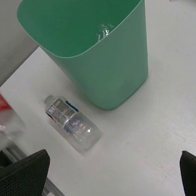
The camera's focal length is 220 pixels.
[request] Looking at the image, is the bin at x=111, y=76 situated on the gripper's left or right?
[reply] left
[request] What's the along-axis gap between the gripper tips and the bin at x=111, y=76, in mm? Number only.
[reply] 296
